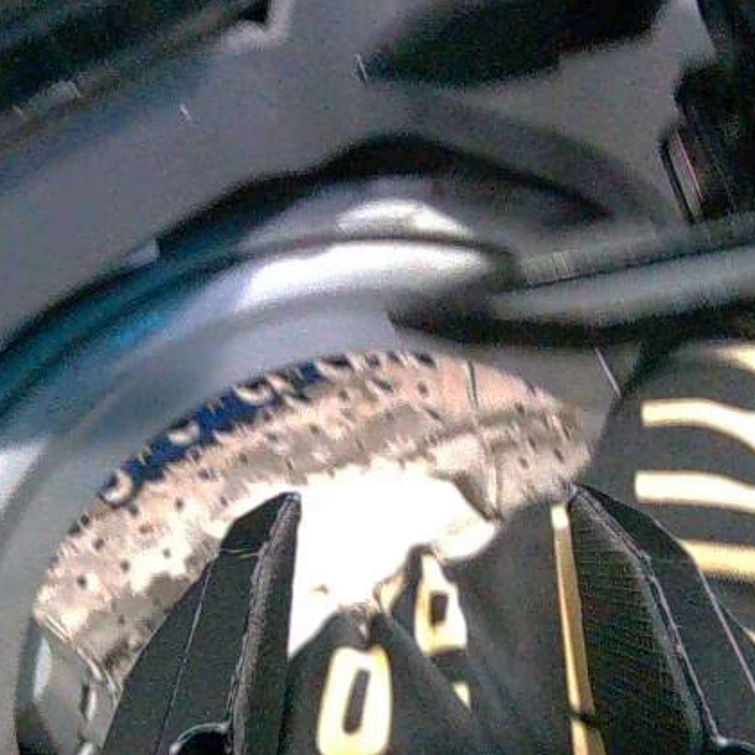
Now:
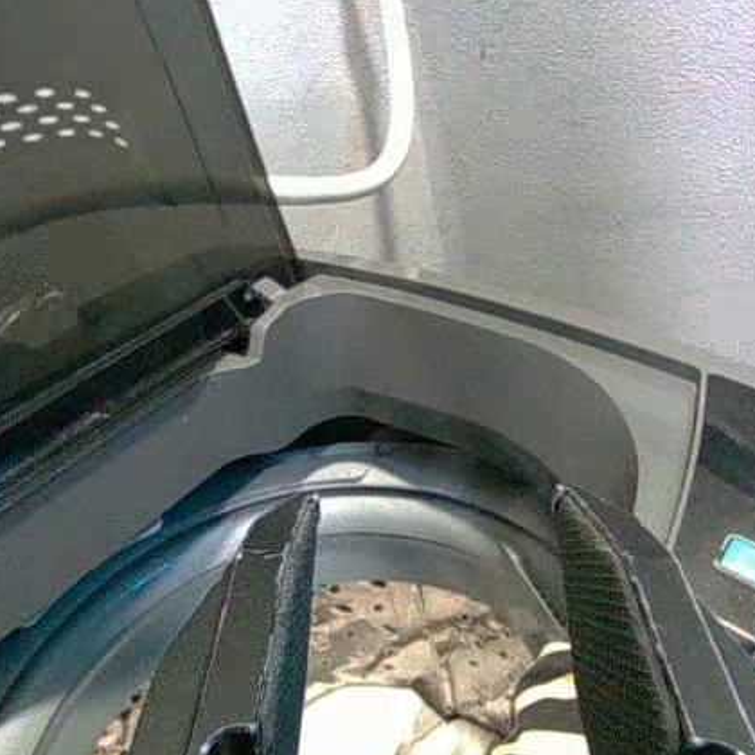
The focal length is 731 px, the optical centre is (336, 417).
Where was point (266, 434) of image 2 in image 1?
[297, 145]
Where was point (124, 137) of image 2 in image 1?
out of view
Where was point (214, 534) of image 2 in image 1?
[229, 282]
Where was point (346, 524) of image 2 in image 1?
[390, 282]
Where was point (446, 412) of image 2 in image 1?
[530, 129]
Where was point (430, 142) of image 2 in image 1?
out of view
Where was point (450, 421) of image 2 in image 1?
[534, 143]
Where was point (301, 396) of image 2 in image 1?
[341, 97]
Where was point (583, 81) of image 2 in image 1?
out of view
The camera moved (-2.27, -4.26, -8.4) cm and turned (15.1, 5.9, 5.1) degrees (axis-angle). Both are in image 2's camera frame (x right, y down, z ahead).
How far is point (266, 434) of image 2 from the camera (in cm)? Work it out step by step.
In image 1: (297, 145)
Lens distortion: small
Without the rotation = (297, 145) rotated by (-15.1, -5.9, -5.1) degrees = (210, 355)
Shift in y = 355 - 434 = -79 px
Pixels from centre = 355 - 417 = -62 px
Depth = (focal length * move down - pixels from centre * move ahead) / shift = (731 * (-4.26) - (-62) * (-8.4)) / (-79) = (-3114.06 - 520.8) / (-79) = -3634.86 / (-79) = 46.0 cm
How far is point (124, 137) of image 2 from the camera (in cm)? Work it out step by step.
In image 1: out of view, so can't triangulate
Depth ~ 37.5 cm
